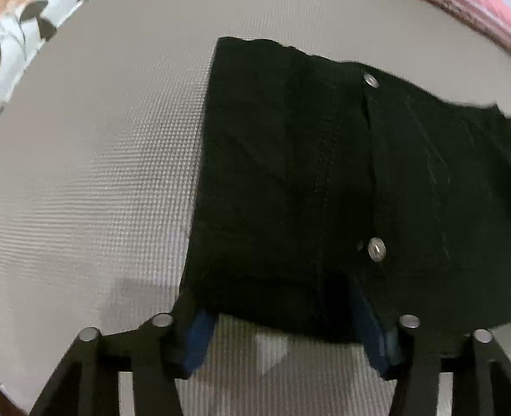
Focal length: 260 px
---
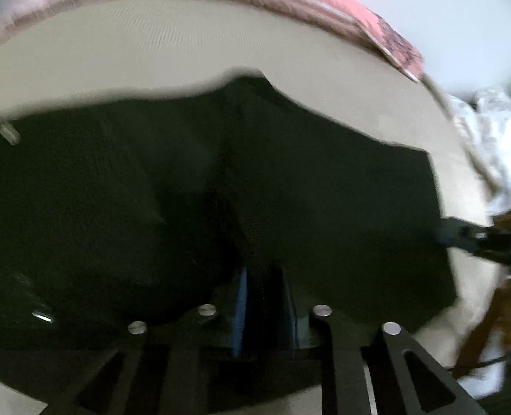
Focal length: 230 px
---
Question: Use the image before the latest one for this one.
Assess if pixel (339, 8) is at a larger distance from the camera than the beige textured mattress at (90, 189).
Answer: Yep

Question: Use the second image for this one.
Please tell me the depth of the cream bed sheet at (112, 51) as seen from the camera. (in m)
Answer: 0.177

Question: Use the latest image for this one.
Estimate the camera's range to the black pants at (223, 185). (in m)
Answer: 0.148

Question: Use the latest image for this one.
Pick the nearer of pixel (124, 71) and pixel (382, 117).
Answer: pixel (124, 71)

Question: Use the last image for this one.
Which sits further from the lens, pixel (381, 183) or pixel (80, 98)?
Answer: pixel (381, 183)

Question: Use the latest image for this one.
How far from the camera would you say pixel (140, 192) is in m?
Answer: 0.127

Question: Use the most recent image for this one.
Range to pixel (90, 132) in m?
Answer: 0.130

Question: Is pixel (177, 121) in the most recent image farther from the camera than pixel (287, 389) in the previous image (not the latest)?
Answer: Yep

